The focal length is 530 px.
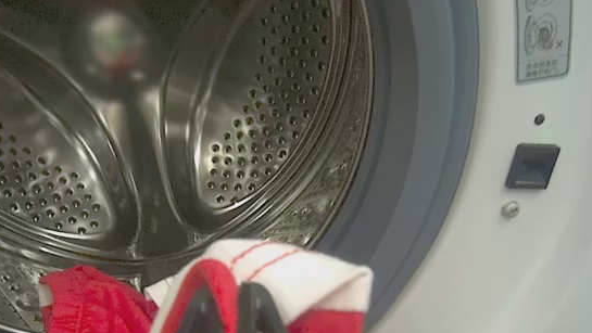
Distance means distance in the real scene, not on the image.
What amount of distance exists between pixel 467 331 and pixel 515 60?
0.14 m

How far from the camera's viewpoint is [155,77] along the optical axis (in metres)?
0.54

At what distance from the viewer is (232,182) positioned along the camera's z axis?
61.6cm

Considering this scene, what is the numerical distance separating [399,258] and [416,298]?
3.3 centimetres

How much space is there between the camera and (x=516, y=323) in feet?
0.97

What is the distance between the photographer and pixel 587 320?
293 millimetres

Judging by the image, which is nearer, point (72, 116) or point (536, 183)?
point (536, 183)

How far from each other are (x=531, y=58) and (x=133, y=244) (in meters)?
0.47

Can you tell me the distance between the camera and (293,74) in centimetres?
59.5

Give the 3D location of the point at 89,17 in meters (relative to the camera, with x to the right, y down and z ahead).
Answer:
(-0.191, -0.138, 0.498)

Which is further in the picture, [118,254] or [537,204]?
[118,254]

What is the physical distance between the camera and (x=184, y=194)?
599 millimetres

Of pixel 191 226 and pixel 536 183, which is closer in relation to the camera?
pixel 536 183

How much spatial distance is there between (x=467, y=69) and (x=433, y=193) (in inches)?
2.18

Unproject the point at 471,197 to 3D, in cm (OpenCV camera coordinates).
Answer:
(8.4, 1.6, 26.8)

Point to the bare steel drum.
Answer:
(57,106)

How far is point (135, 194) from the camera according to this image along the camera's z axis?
580 mm

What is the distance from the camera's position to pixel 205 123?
0.58 meters
